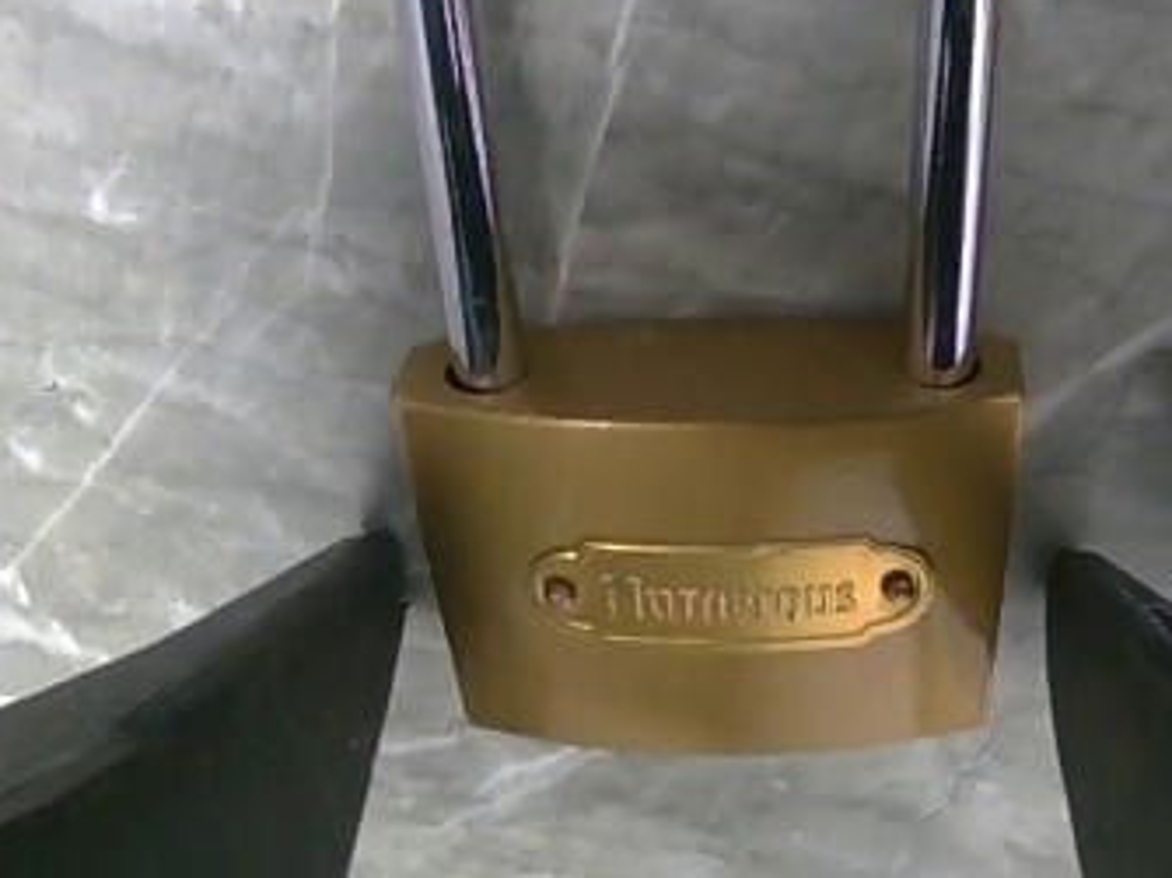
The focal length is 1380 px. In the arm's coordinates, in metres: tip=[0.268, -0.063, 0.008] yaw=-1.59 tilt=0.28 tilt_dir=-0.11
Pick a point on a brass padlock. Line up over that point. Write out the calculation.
Brass padlock: at (715, 533)
Where the gripper would land: (721, 573)
Offset right in the image ~ 0.001 m
Offset up in the image ~ 0.018 m
Image right, in the arm's axes = (cos(yaw), sin(yaw)) = (cos(-1.59), sin(-1.59)) = (-0.019, -1.000)
Image up, in the arm's axes = (-sin(yaw), cos(yaw)) = (1.000, -0.019)
Move = offset right * image right + offset up * image up = 0.001 * (-0.019, -1.000) + 0.018 * (1.000, -0.019) = (0.018, -0.001) m
Target = tip + move = (0.268, -0.063) + (0.018, -0.001) = (0.286, -0.064) m
Distance to move = sqrt(0.018**2 + (-0.001)**2) = 0.018 m
Lined up before moving (within 0.02 m)? 0.018 < 0.02, so yes
